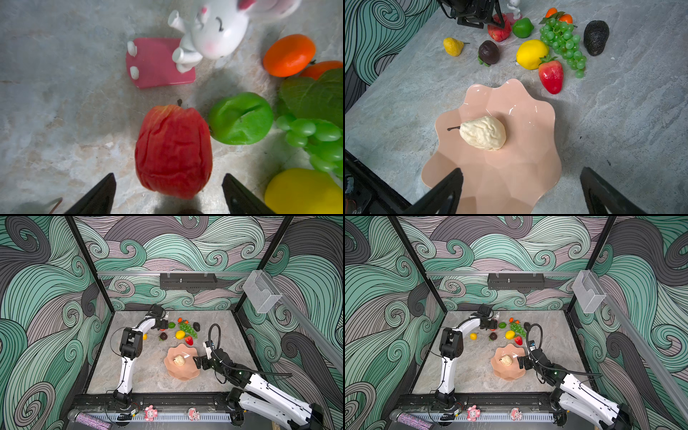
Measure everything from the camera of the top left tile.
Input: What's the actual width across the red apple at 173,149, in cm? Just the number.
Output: 6.2
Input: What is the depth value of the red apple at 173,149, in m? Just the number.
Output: 0.086
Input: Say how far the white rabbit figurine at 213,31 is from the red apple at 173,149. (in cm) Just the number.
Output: 7.6
